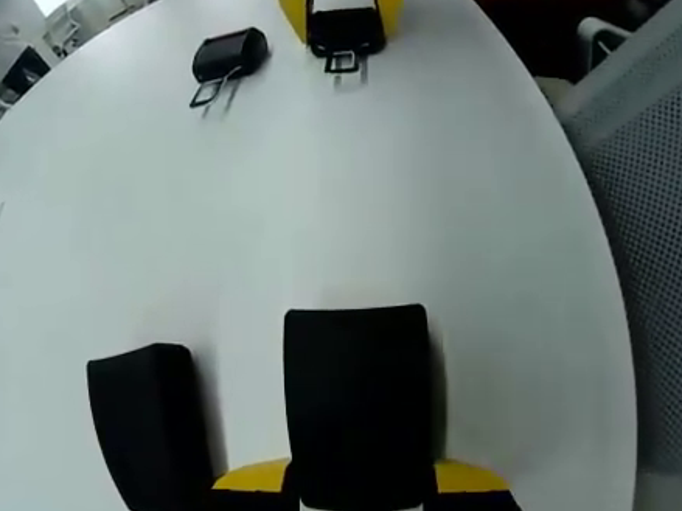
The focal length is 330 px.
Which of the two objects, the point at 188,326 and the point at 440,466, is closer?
the point at 440,466

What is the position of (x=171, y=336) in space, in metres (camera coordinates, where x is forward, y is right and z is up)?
(0.141, -0.082, -0.036)

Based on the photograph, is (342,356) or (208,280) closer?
(342,356)

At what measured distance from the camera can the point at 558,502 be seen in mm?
90

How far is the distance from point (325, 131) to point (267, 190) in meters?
0.047

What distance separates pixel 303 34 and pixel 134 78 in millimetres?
178

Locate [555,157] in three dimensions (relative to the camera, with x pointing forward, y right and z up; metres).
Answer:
(0.156, 0.121, 0.061)

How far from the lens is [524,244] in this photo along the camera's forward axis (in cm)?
13.8

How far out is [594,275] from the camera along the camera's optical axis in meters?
0.128

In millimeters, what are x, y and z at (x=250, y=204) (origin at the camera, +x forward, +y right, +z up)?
(162, -46, 27)

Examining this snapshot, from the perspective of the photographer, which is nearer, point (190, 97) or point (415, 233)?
point (415, 233)

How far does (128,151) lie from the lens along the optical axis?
0.650ft

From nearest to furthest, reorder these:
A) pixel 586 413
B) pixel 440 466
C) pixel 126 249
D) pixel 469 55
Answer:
pixel 440 466
pixel 586 413
pixel 126 249
pixel 469 55

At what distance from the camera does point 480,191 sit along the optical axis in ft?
0.495

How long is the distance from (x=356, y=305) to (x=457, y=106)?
13.3cm

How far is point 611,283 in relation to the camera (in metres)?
0.125

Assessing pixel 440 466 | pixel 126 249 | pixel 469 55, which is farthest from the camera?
pixel 469 55

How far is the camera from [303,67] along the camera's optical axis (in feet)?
0.667

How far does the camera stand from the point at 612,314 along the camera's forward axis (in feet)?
0.392

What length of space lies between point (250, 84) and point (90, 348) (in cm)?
19.6

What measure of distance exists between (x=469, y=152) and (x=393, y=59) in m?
0.095

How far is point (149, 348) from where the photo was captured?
0.111 metres

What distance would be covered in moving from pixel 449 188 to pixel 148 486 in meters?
0.192
